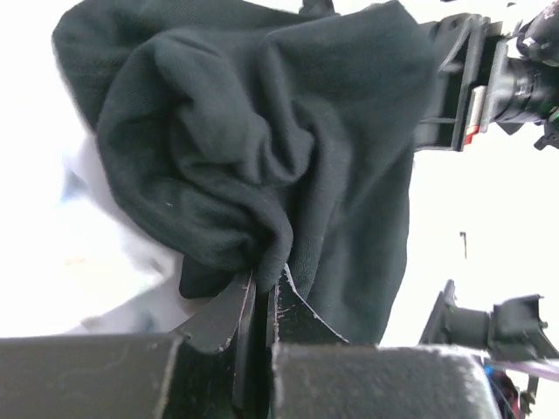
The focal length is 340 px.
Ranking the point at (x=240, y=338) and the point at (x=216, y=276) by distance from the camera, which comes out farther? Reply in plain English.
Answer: Measured from the camera, the farther of the point at (x=240, y=338) and the point at (x=216, y=276) is the point at (x=216, y=276).
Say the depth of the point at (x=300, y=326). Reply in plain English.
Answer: The distance from the camera to the point at (x=300, y=326) is 7.9 centimeters.
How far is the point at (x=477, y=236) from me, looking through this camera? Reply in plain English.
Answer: Relative to the camera, the point at (x=477, y=236) sits at a depth of 76.0 centimeters.
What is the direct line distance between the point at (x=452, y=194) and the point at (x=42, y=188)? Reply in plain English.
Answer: The point at (x=42, y=188) lies at a distance from the point at (x=452, y=194) of about 72.2 centimeters.
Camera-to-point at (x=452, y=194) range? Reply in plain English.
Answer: Along the camera's viewing axis, the point at (x=452, y=194) is 69.2 centimeters out.
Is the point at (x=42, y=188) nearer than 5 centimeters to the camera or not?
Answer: no
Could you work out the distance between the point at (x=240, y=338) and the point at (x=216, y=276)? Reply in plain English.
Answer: The point at (x=240, y=338) and the point at (x=216, y=276) are 5.9 centimeters apart.
